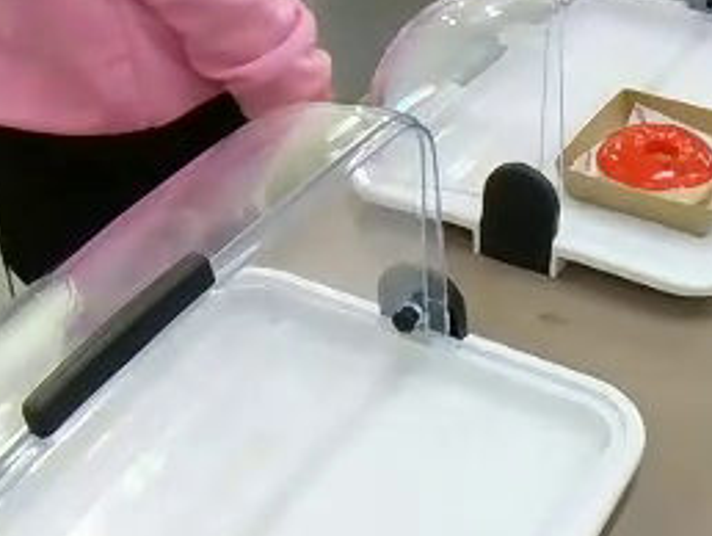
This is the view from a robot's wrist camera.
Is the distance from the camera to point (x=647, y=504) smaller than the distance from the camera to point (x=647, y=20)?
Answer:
Yes.
